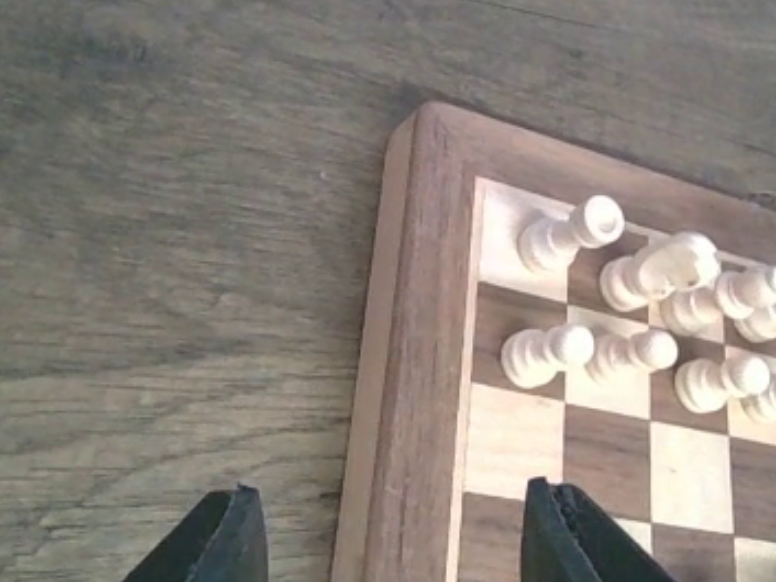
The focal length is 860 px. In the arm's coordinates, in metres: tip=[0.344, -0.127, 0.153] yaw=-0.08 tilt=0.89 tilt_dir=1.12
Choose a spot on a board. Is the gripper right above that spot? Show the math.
Board: pixel (726, 497)
Going straight down, the gripper lands at: (168, 556)
Gap right in the image ≈ 0.160 m
Gap up in the image ≈ 0.016 m
Image right, in the arm's axes = (cos(yaw), sin(yaw)) = (cos(-0.08), sin(-0.08)) = (0.997, -0.080)
Image up, in the arm's axes = (-sin(yaw), cos(yaw)) = (0.080, 0.997)
Move = gap right × image right + gap up × image up = 0.160 × (0.997, -0.080) + 0.016 × (0.080, 0.997) = (0.161, 0.003) m
Target = tip + move = (0.344, -0.127) + (0.161, 0.003) = (0.505, -0.124) m
Length of the move = √(0.161² + 0.003²) = 0.161 m
Lined up (within 0.02 m)? 0.161 ≥ 0.02, so no
